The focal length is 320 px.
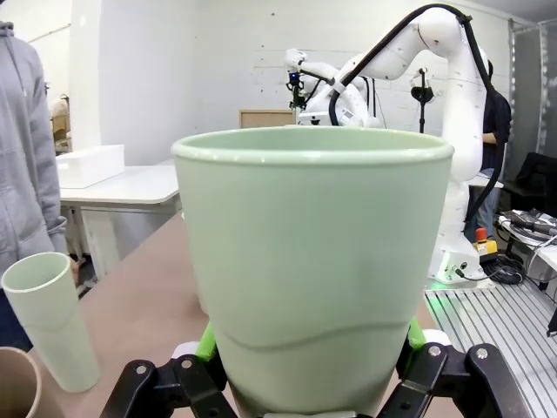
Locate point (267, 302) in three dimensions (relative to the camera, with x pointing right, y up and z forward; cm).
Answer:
(-0.2, -1.9, 6.7)

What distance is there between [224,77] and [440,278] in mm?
3135

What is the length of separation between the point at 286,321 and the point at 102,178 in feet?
5.084

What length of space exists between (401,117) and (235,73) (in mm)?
1880

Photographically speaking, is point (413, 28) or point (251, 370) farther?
point (413, 28)

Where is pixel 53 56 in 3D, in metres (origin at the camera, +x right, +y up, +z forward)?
(-2.893, 2.034, 2.942)

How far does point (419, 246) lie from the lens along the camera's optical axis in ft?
0.217

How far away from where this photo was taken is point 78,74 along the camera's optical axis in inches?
63.06

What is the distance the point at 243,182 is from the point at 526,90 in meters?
4.200

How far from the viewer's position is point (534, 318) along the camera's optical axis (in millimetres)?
591

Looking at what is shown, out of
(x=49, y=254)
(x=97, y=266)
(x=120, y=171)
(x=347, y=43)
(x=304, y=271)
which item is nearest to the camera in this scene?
(x=304, y=271)

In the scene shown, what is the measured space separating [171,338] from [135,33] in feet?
7.554

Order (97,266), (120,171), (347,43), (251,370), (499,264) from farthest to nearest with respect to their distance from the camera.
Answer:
(347,43) > (97,266) > (120,171) > (499,264) > (251,370)

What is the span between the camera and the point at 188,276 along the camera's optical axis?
57.9 cm

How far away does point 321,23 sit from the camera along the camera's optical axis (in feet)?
9.730

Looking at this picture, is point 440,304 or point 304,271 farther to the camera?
point 440,304

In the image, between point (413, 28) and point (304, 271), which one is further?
point (413, 28)

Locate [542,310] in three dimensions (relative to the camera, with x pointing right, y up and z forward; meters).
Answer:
(0.711, -0.258, 0.610)

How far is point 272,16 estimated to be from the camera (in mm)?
2955

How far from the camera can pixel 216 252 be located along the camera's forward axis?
68 millimetres

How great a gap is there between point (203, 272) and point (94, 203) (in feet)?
4.297

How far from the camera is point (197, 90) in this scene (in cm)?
318.6

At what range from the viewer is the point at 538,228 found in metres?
0.833
